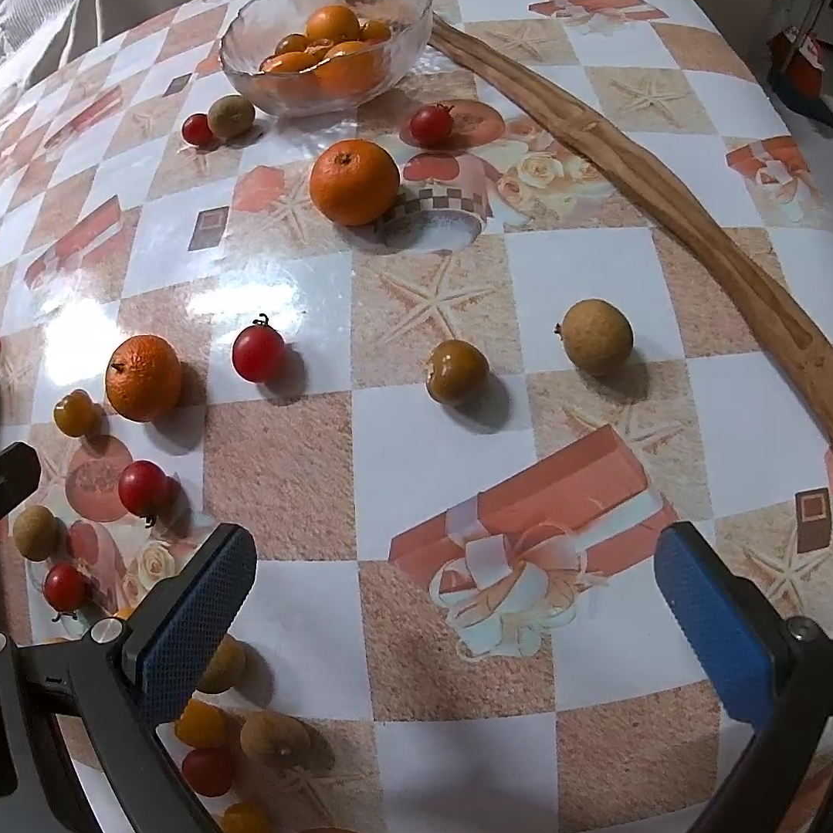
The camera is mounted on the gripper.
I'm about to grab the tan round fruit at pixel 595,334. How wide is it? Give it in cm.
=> The breadth of the tan round fruit at pixel 595,334 is about 3 centimeters.
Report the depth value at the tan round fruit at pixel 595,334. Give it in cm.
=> Measured from the camera, the tan round fruit at pixel 595,334 is 15 centimeters away.
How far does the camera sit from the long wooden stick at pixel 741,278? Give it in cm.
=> From the lens, the long wooden stick at pixel 741,278 is about 17 centimeters away.
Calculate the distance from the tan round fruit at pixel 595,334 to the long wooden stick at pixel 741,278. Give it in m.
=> The segment joining the tan round fruit at pixel 595,334 and the long wooden stick at pixel 741,278 has a length of 0.08 meters.
